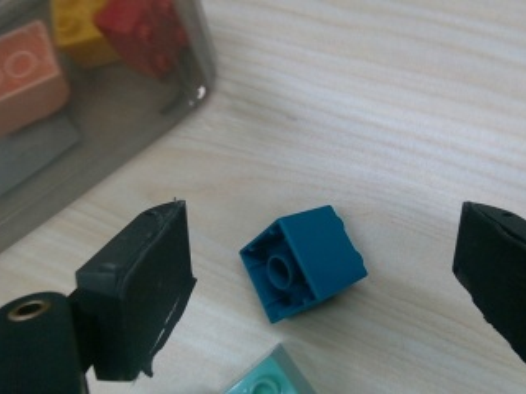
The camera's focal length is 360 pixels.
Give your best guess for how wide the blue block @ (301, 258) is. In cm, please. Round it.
4 cm
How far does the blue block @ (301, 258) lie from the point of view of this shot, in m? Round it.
0.12 m
